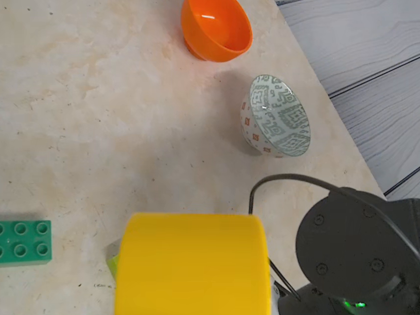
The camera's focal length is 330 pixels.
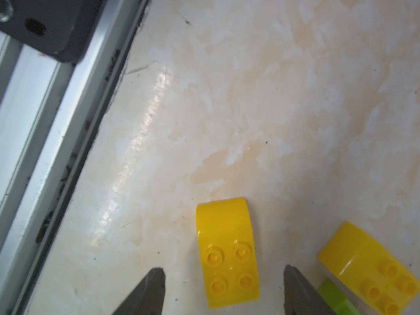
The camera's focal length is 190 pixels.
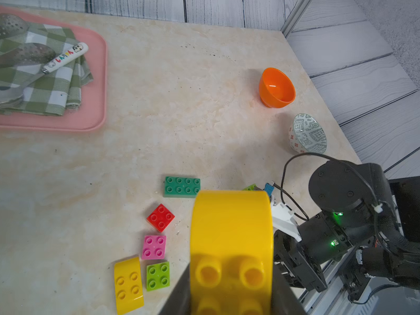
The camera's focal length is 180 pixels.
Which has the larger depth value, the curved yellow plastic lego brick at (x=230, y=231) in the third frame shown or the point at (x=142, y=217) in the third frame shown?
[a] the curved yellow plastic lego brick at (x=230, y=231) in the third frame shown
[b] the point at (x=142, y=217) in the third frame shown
b

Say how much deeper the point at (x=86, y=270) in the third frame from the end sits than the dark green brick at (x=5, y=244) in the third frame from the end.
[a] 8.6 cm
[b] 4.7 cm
b

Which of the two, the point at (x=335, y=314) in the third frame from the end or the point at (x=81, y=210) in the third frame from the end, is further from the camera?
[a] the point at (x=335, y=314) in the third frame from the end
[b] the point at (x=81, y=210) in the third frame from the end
b

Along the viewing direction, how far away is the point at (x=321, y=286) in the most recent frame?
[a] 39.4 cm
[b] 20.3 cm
b

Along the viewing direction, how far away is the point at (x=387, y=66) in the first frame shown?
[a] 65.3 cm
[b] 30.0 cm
a

